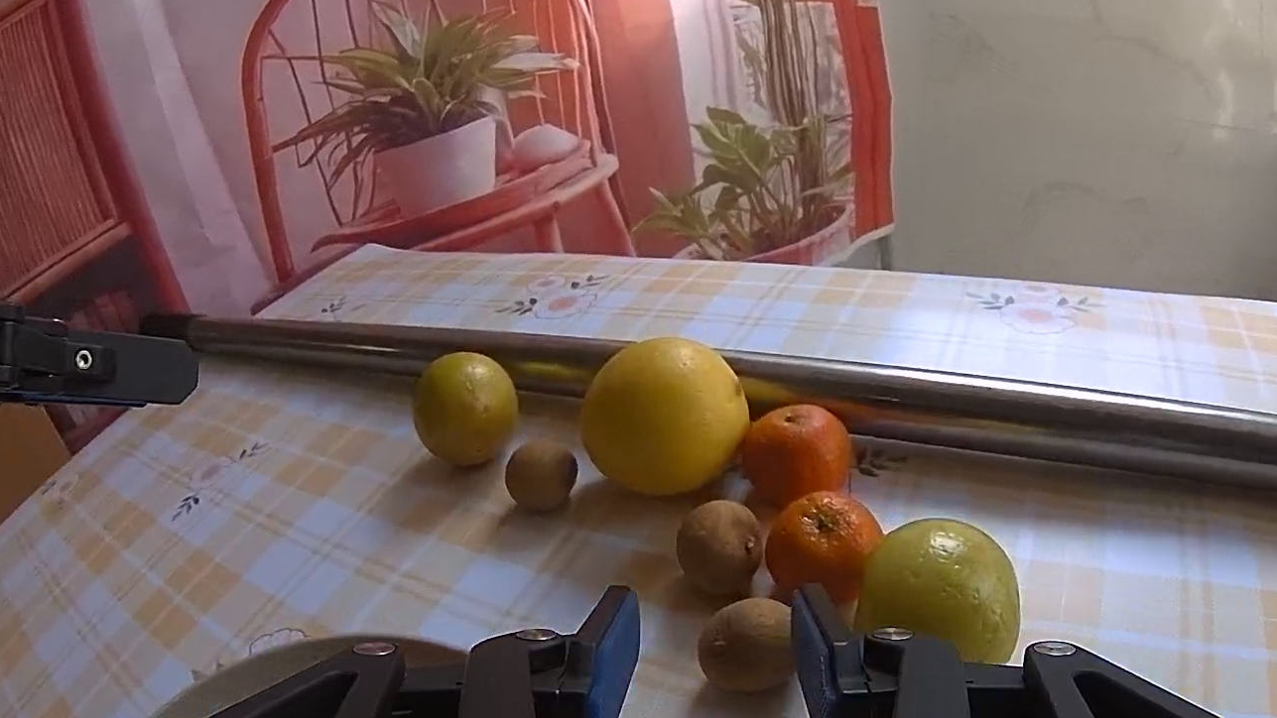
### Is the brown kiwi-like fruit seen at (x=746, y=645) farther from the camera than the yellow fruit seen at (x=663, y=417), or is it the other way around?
The yellow fruit

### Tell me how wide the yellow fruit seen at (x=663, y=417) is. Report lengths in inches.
2.2 inches

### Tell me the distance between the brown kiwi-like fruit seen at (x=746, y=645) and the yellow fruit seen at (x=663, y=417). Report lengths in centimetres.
8.8 centimetres

